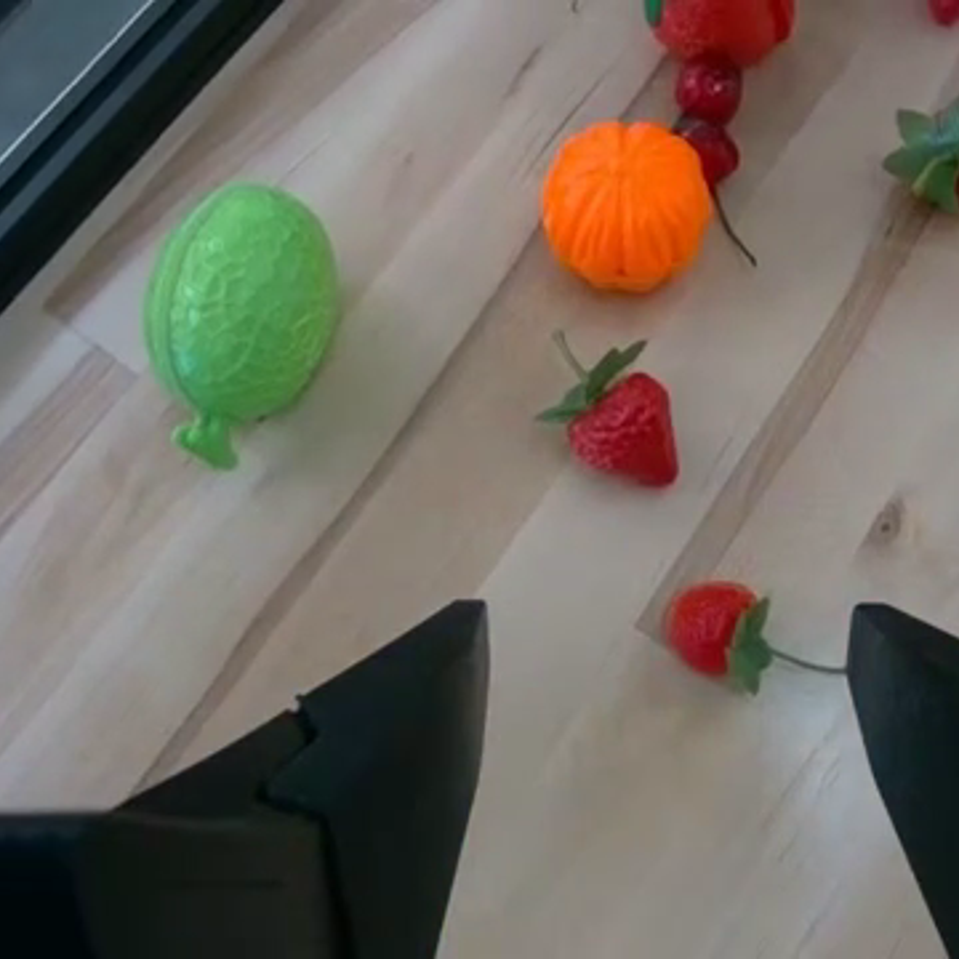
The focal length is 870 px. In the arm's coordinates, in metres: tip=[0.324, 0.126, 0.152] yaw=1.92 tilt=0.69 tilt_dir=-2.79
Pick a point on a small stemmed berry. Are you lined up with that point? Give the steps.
Small stemmed berry: at (717, 627)
Going straight down, the gripper lands at: (630, 723)
Gap right in the picture: about 0.024 m
Gap up in the picture: about 0.024 m
Picture right, in the arm's axes = (cos(yaw), sin(yaw)) = (cos(1.92), sin(1.92)) = (-0.342, 0.940)
Picture up, in the arm's axes = (-sin(yaw), cos(yaw)) = (-0.940, -0.342)
Move = gap right * picture right + gap up * picture up = 0.024 * (-0.342, 0.940) + 0.024 * (-0.940, -0.342) = (-0.031, 0.014) m
New position = tip + move = (0.324, 0.126) + (-0.031, 0.014) = (0.293, 0.140) m
Length of the move = sqrt((-0.031)^2 + 0.014^2) = 0.034 m
Lined up (within 0.02 m)? 0.034 >= 0.02, so no
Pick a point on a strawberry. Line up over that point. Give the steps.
Strawberry: at (627, 430)
Going straight down, the gripper lands at: (630, 723)
Gap right in the picture: about -0.001 m
Gap up in the picture: about 0.078 m
Picture right, in the arm's axes = (cos(yaw), sin(yaw)) = (cos(1.92), sin(1.92)) = (-0.342, 0.940)
Picture up, in the arm's axes = (-sin(yaw), cos(yaw)) = (-0.940, -0.342)
Move = gap right * picture right + gap up * picture up = -0.001 * (-0.342, 0.940) + 0.078 * (-0.940, -0.342) = (-0.073, -0.028) m
New position = tip + move = (0.324, 0.126) + (-0.073, -0.028) = (0.251, 0.098) m
Length of the move = sqrt((-0.073)^2 + (-0.028)^2) = 0.078 m
Already lined up (within 0.02 m)? 0.078 >= 0.02, so no
